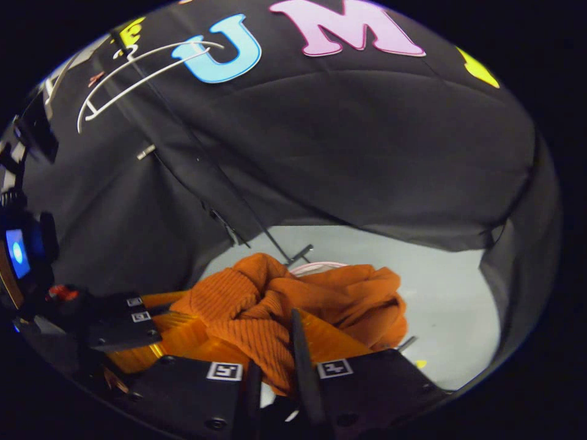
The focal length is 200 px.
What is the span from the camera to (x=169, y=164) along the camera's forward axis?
772 millimetres

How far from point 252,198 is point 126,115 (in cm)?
87.7

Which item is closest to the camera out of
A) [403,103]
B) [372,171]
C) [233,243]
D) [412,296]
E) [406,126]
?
[403,103]

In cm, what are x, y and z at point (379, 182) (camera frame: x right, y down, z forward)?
(34.1, -16.7, 70.3)

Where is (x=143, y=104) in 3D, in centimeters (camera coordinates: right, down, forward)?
(-62.1, -58.7, 50.2)

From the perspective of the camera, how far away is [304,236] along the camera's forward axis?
121.9 centimetres

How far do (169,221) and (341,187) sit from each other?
1.02 metres

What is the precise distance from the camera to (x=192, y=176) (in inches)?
34.81

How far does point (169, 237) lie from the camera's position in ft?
3.72

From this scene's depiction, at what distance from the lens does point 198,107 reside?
1.794ft

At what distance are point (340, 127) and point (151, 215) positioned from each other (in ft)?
3.67

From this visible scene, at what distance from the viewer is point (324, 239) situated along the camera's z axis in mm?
1154

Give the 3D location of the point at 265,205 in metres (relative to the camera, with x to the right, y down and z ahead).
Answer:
(-0.160, -0.095, 1.118)

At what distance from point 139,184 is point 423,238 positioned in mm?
1520

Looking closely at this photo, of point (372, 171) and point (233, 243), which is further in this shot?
point (233, 243)

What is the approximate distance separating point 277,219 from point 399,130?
92.6 centimetres

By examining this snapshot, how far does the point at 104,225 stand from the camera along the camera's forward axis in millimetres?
776

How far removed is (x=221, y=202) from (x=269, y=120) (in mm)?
663

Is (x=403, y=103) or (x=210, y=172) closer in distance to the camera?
(x=403, y=103)

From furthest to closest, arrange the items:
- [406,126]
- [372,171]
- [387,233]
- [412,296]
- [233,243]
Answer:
[233,243] > [387,233] > [412,296] > [372,171] > [406,126]

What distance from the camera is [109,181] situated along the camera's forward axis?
2.139 feet

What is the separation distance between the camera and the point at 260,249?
1265 mm

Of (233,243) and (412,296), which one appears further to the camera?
(233,243)
